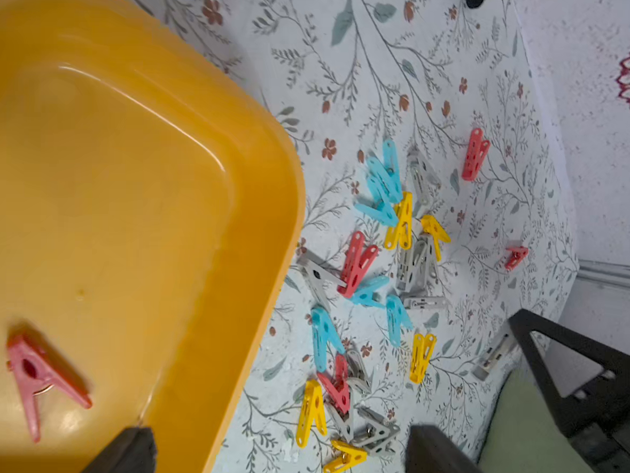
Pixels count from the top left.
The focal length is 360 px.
> Which of the gripper's sides, right or left, faces away from the red clothespin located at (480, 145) from the wrist camera's view?
left
> Copying the photo's arrangement of the yellow peg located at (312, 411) and the red clothespin onto a shelf, which side would the yellow peg occupy, right or left?
left
> Scrolling through this picture from its upper end, which of the yellow peg or the red clothespin do you come across first?
the red clothespin
> Viewed upside down, would the red clothespin look higher in the photo than the yellow peg?
no
